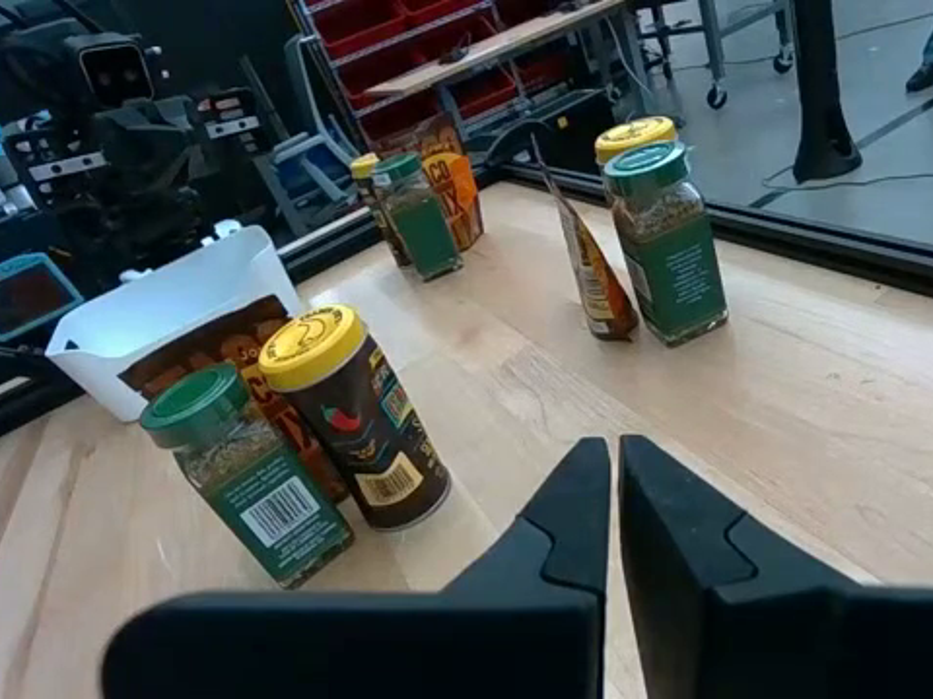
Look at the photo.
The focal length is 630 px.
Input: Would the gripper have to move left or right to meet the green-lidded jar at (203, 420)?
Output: left
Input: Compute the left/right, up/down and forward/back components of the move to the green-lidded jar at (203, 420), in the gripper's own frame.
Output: left 155 millimeters, down 64 millimeters, forward 139 millimeters
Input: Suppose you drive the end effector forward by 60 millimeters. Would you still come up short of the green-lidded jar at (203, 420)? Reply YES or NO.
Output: YES
